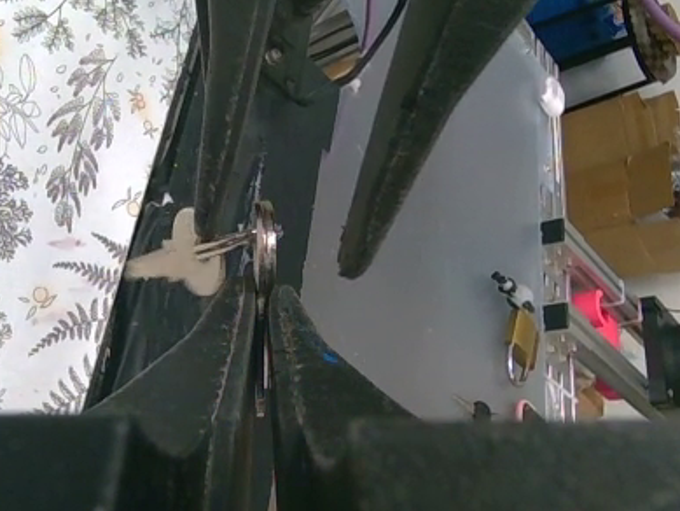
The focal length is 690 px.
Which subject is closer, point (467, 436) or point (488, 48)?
point (467, 436)

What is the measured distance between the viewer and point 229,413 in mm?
79

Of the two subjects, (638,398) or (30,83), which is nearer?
(30,83)

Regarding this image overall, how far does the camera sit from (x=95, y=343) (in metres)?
0.324

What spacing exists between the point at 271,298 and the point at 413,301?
0.445 m

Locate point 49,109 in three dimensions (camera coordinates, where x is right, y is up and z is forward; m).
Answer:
(-0.145, 0.073, 0.327)

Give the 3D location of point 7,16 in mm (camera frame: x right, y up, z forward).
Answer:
(-164, 118, 317)

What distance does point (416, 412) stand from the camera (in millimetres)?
540

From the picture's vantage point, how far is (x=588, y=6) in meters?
2.407

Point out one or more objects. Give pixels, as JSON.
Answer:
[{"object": "metal key ring", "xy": [266, 256]}, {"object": "pale key", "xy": [180, 263]}]

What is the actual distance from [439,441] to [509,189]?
2.511 ft

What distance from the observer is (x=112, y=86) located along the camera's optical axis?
362 millimetres

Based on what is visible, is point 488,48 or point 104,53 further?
point 104,53

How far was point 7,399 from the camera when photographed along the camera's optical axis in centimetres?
28.5

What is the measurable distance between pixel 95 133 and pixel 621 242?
1.990m

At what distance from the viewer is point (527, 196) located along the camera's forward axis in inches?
31.96

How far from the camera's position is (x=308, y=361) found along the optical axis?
3.88 inches

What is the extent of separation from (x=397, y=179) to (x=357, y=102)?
1.466ft
